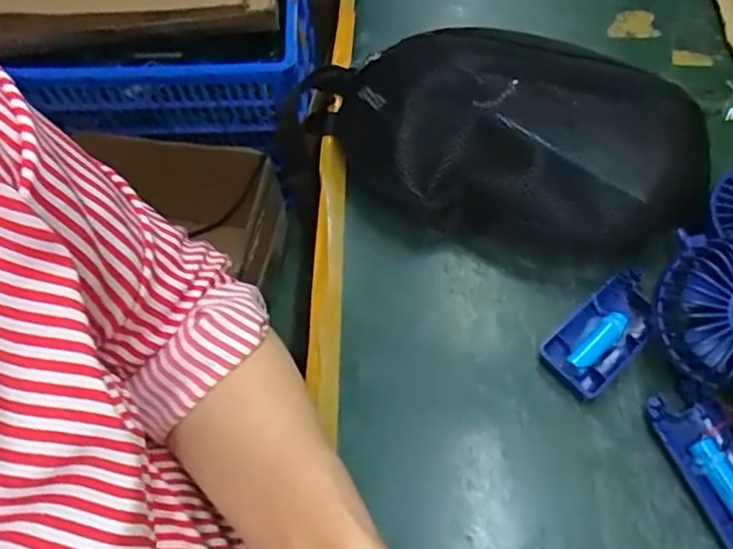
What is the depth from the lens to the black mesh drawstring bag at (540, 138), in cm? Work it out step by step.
Opposite edges: (329, 89), (709, 147)
True size across the view ≈ 27.5 cm
Size in pixels = sqrt((709 - 329)^2 + (147 - 89)^2) = 384 px
Focal length ≈ 630 px
Distance from the camera = focal length * true size / size in pixels = 630 * 27.5 / 384 = 45.1 cm
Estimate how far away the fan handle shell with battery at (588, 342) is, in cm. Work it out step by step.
Opposite edges: (546, 367), (641, 273)
True size across the view ≈ 8.7 cm
Size in pixels = sqrt((641 - 546)^2 + (367 - 273)^2) = 134 px
Distance from the camera = focal length * true size / size in pixels = 630 * 8.7 / 134 = 40.9 cm
